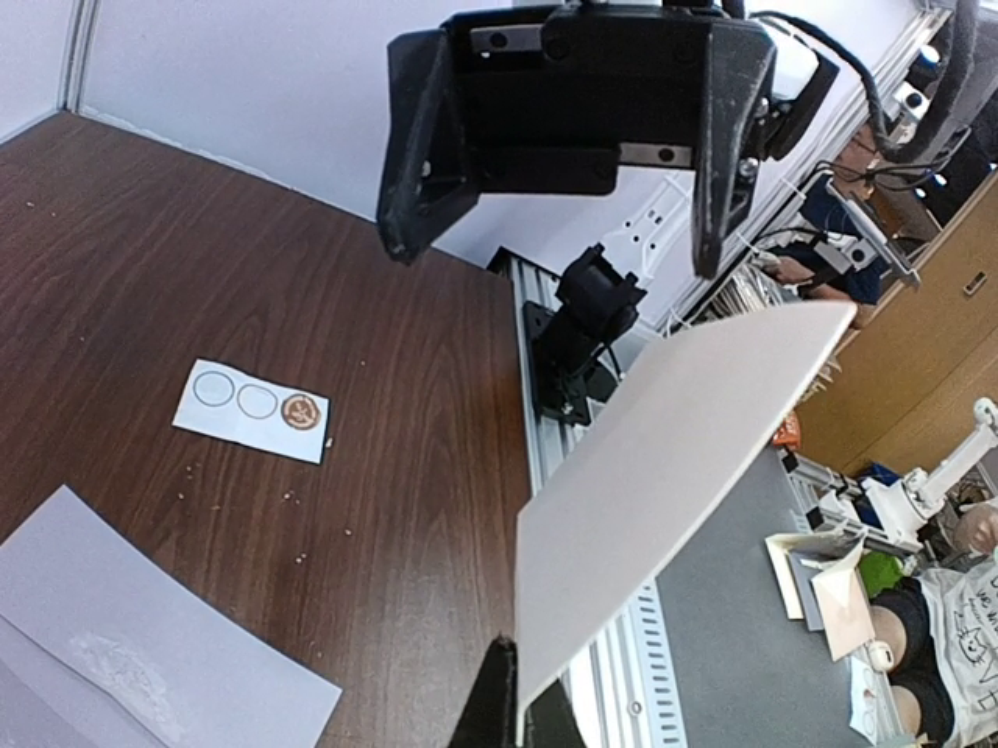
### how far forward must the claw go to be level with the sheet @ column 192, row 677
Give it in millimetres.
74 millimetres.

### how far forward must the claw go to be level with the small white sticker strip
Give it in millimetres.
254 millimetres.

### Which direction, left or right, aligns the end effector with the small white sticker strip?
Left.

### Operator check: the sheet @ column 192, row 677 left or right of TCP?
Left.

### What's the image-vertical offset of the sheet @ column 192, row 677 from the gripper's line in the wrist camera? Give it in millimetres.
Down 150 millimetres.

